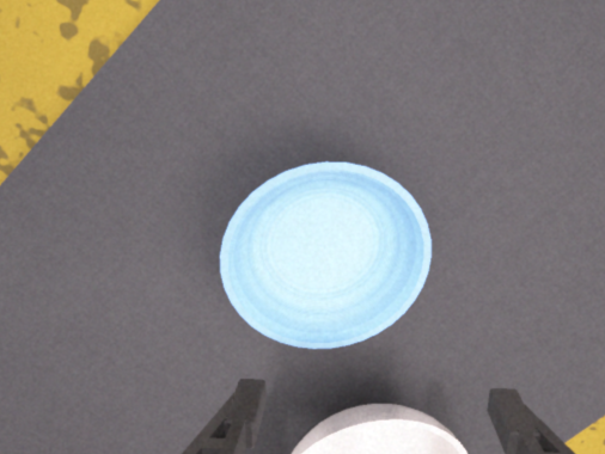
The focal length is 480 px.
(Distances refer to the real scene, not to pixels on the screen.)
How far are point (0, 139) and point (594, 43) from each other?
229mm

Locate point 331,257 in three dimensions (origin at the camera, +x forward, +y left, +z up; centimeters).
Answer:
(20.8, -1.3, -1.3)

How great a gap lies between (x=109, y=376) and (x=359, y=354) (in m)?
0.119

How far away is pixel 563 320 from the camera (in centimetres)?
23.8

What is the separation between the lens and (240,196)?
197mm

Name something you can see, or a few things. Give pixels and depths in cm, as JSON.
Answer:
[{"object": "bowl", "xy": [325, 255], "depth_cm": 20.7}]

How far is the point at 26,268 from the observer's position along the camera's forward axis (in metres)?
0.204

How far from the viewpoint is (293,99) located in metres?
0.182

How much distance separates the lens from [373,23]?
172 millimetres

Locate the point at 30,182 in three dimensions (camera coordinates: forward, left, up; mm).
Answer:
(189, 104, 17)

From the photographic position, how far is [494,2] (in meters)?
0.172

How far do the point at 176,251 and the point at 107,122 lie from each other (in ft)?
0.191

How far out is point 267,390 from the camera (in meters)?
0.242

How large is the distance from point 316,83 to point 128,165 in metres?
0.079

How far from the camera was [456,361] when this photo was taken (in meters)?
0.244
